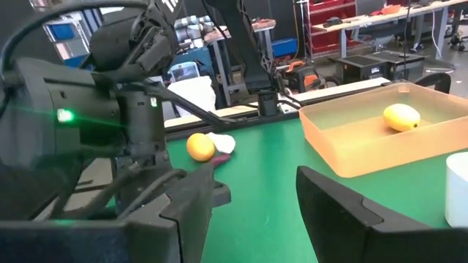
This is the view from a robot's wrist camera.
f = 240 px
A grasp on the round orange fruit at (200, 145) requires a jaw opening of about 7.0 cm.
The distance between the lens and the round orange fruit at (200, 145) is 52.8 cm.
